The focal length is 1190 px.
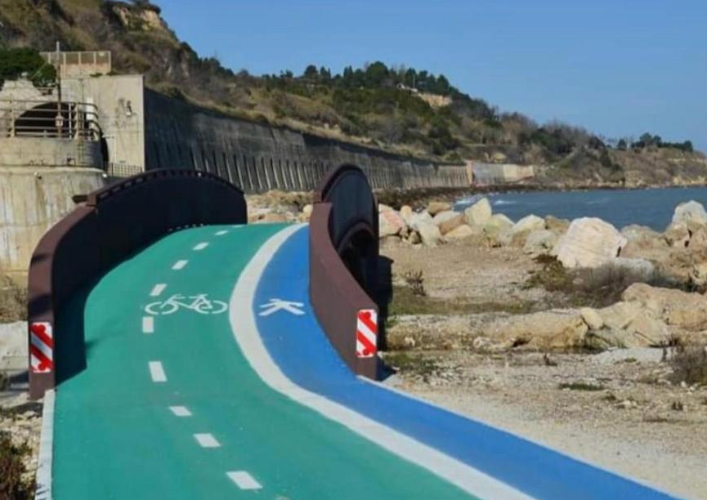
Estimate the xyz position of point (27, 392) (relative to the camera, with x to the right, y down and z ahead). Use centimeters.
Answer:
(-450, 197, 1658)

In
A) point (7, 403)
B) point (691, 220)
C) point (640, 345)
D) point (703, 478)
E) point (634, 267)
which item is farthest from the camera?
point (691, 220)

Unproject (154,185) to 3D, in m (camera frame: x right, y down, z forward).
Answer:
(-4.58, -1.49, 27.48)

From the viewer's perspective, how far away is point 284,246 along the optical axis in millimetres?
26903

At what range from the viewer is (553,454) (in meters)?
9.88

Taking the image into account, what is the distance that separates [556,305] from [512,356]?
904cm

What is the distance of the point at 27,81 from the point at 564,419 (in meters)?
38.2

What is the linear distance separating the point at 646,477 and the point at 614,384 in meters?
8.25

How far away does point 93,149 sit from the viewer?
29.7 metres

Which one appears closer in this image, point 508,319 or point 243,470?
point 243,470

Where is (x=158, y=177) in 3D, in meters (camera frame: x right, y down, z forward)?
(-4.54, -1.69, 27.93)

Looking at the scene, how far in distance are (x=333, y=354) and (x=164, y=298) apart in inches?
169

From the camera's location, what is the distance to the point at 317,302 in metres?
20.1

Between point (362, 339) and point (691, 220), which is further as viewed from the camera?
point (691, 220)

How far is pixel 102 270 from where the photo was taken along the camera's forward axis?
22669 mm

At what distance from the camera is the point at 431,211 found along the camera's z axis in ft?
211

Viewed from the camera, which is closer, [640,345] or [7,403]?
[7,403]

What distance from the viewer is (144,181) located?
2663 cm

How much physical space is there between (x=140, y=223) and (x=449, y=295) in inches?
416

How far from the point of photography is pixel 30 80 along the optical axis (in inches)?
2010

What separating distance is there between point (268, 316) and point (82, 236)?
12.5 feet

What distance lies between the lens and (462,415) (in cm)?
1210

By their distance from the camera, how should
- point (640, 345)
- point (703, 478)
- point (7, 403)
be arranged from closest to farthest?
point (703, 478) < point (7, 403) < point (640, 345)
